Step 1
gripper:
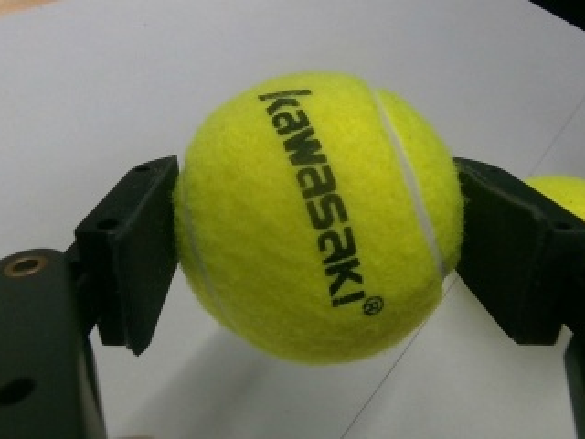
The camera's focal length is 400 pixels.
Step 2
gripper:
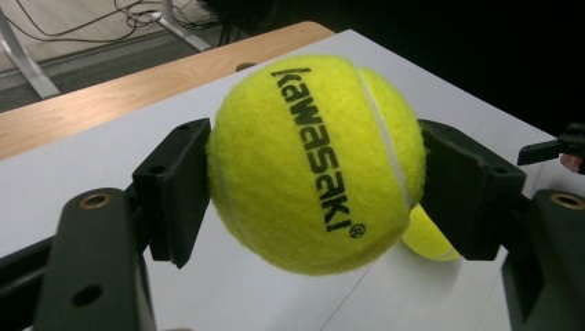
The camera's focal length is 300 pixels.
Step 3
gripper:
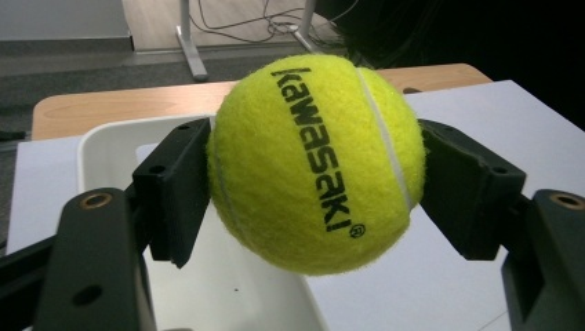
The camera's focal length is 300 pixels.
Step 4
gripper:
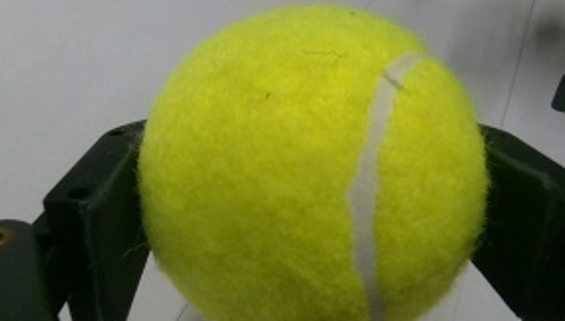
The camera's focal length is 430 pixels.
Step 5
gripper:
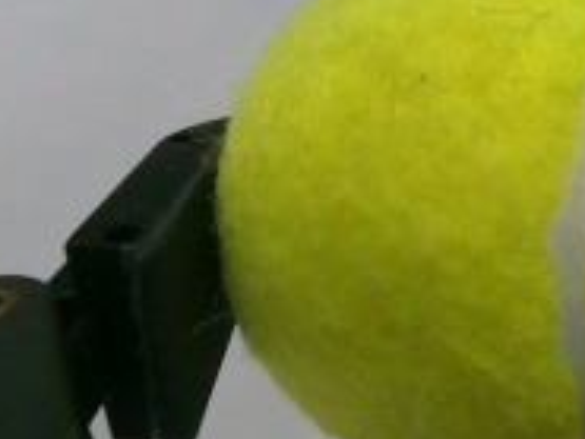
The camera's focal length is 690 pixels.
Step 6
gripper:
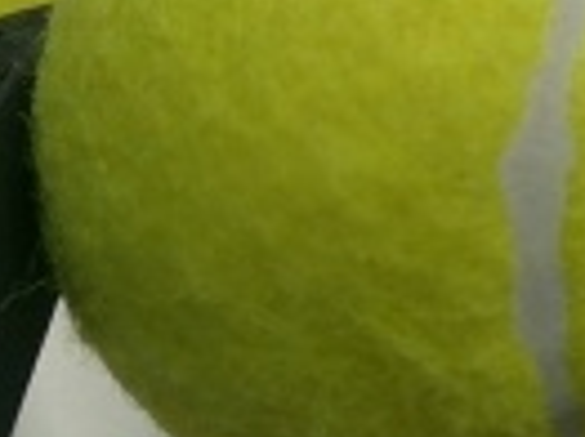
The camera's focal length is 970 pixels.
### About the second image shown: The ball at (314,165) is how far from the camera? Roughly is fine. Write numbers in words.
six centimetres

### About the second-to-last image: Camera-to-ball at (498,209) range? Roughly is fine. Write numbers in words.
five centimetres

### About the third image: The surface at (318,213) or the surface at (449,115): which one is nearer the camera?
the surface at (318,213)

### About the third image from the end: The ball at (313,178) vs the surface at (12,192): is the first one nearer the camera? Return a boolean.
true

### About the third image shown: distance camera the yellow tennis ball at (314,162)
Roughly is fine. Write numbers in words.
six centimetres

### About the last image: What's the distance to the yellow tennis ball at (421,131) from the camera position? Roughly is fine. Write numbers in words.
five centimetres

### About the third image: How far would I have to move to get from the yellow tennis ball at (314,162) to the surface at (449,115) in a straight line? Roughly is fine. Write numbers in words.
forty-nine centimetres

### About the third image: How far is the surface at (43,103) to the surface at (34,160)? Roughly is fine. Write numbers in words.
twelve centimetres

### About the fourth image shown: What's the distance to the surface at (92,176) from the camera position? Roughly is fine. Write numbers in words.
eight centimetres

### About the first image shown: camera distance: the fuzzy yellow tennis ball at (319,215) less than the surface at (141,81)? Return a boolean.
true

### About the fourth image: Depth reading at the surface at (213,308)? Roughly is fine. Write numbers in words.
seven centimetres

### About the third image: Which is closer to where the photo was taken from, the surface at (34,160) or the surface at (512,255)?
the surface at (512,255)

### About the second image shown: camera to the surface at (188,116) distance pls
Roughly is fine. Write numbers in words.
thirty-six centimetres

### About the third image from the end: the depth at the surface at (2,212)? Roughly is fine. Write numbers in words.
fifteen centimetres

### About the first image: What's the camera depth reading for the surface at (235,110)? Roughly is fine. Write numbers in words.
seven centimetres

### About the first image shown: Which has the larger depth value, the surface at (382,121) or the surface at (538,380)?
the surface at (538,380)

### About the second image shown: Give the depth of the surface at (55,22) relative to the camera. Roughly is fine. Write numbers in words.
one hundred seventy-six centimetres

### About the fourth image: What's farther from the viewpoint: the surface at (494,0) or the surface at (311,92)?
the surface at (494,0)

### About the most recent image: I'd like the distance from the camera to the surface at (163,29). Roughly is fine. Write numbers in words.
six centimetres

